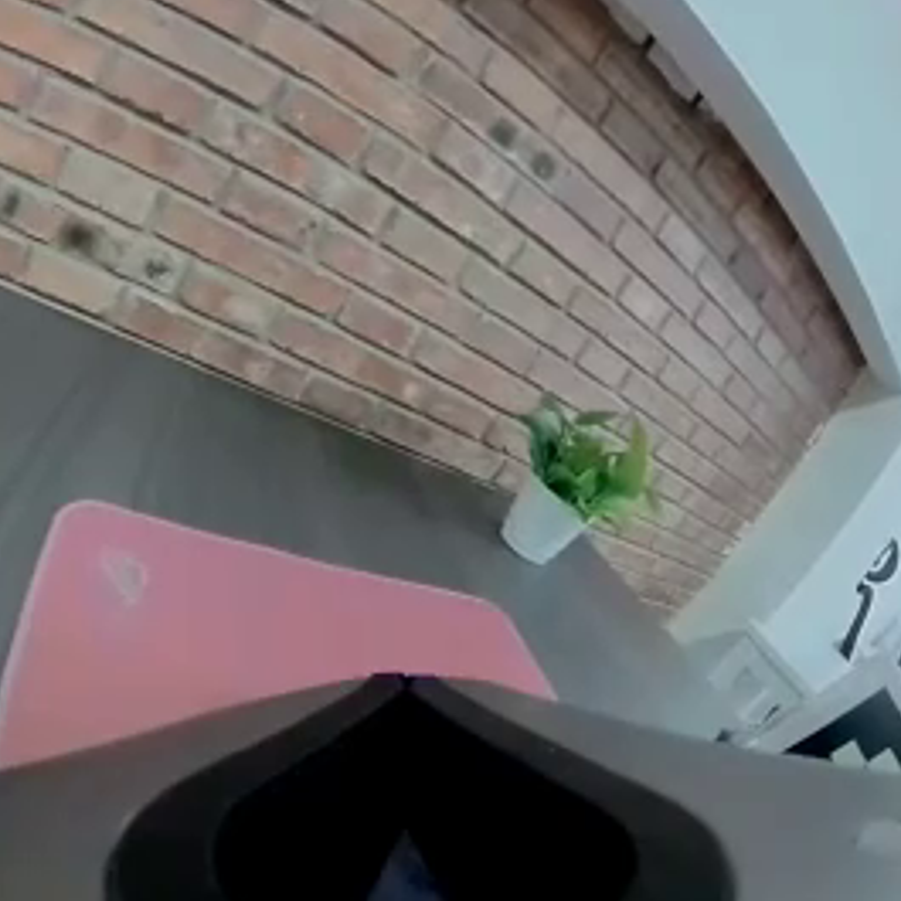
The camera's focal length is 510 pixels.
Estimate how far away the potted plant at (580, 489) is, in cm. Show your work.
Actual span ≈ 14.7 cm
Edges: (528, 477), (641, 503)
Span in the image = sqrt((641 - 528)^2 + (503 - 477)^2) = 116 px
Depth = focal length * actual span / span in the image = 510 * 14.7 / 116 = 64.6 cm
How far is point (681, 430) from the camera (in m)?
0.916
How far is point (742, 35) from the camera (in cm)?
45.6
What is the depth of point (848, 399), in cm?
105.4
